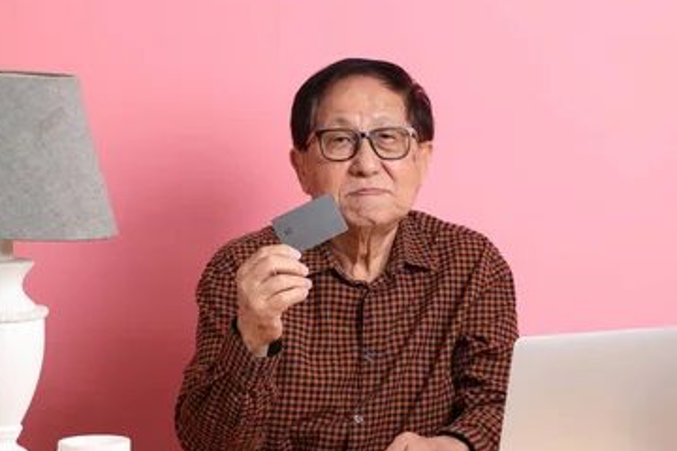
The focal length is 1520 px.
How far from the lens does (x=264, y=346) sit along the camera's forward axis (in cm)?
215

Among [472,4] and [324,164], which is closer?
[324,164]

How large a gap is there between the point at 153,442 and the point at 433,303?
0.75 meters

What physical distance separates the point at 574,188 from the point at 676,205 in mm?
203

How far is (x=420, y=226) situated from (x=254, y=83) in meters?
0.50

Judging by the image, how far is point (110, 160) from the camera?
286 centimetres

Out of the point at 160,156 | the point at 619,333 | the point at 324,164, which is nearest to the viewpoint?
the point at 619,333

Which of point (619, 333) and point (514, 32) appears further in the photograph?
point (514, 32)

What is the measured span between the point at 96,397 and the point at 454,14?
1.00 meters

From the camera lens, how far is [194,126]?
2875mm

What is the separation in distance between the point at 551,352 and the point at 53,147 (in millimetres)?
683

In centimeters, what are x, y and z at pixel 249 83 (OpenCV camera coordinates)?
(-17, -27, 288)

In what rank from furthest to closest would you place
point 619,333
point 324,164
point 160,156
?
point 160,156 > point 324,164 > point 619,333

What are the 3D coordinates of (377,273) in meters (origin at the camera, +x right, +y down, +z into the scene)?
(0.06, 0.08, 2.54)

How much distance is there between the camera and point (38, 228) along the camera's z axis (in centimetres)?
190

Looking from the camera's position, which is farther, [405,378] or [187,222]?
[187,222]

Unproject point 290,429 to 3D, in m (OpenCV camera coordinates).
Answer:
(-0.08, 0.33, 2.43)

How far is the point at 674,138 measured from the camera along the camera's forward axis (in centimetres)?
294

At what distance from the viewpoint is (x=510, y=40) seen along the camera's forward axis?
291 cm

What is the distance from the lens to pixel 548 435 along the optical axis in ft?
5.81

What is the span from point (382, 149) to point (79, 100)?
0.62m

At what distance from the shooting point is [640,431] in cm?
184

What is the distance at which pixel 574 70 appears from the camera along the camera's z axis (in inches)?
115
